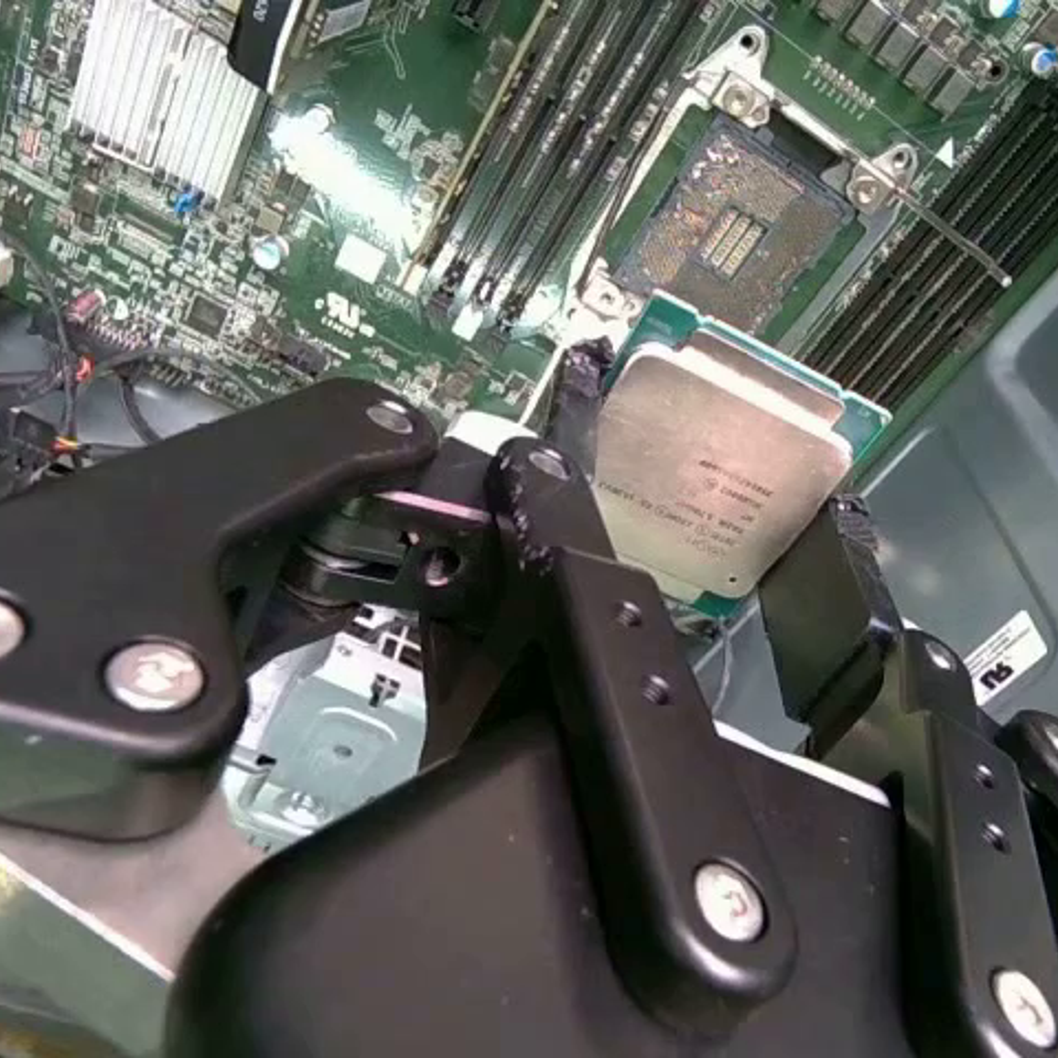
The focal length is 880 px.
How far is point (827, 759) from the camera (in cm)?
11.9
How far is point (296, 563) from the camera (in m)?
0.100
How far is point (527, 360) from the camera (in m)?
0.295
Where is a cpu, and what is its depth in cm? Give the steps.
Location: (726, 466)
Edges: (601, 406), (809, 519)
Size in the image = sqrt((809 - 601)**2 + (519 - 406)**2) = 237 px
Physical size ~ 4.2 cm
Depth = focal length * physical size / size in the image = 880 * 4.2 / 237 = 15.6 cm
